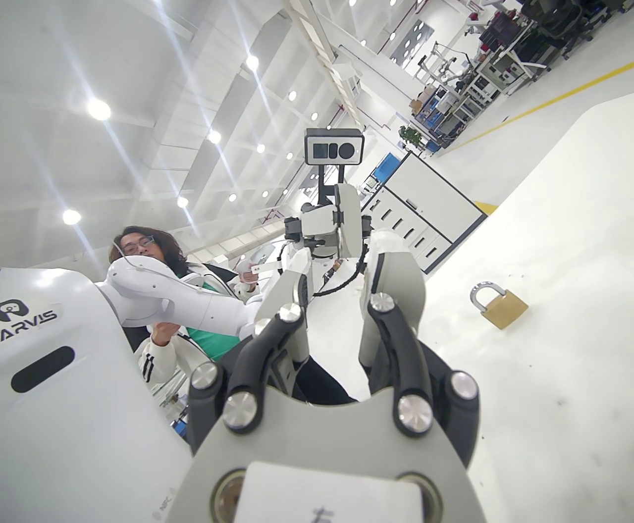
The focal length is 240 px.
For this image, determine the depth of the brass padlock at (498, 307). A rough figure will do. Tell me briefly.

About 0.3 m from the camera.

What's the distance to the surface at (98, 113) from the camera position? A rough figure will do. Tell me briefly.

Looks like 2.4 m.

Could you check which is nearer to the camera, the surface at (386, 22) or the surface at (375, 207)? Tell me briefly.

It looks like the surface at (375, 207) is nearer.

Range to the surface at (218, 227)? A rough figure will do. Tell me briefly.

Somewhere near 5.8 m.

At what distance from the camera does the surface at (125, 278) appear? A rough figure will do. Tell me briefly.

It's 0.5 m away.

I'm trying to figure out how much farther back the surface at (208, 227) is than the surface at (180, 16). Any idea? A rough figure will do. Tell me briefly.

Just about 3.1 m.

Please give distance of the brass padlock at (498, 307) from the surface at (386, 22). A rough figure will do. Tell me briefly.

It's about 7.5 m.

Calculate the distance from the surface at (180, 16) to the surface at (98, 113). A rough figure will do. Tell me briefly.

1.4 m

